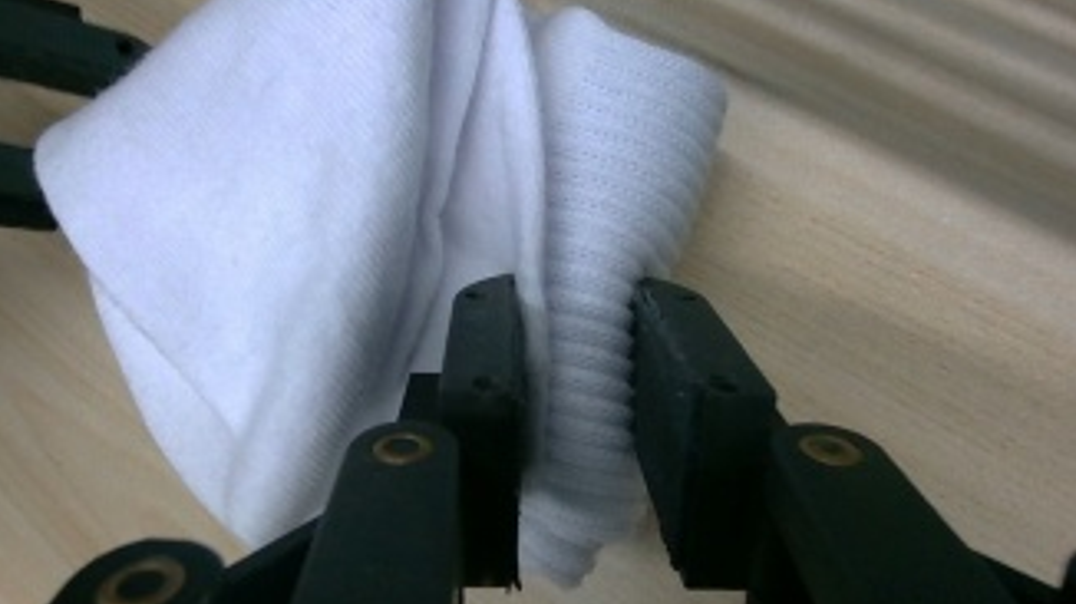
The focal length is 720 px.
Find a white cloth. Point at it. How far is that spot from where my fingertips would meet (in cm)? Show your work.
Where the fingertips would meet: at (567, 334), depth ≈ 11.2 cm
White cloth: at (364, 150), depth ≈ 8.4 cm
Ahead = object depth − fingertip depth = 8.4 − 11.2 = -2.8 cm
Right of the fingertips ≈ -2.6 cm
Down from the fingertips ≈ -2.3 cm
Distance = √(ahead² + right² + down²) = √((-2.8)² + (-2.6)² + (-2.3)²) = 4.5 cm
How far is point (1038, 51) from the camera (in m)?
0.107
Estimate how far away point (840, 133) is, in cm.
11.6
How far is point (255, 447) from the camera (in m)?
0.087
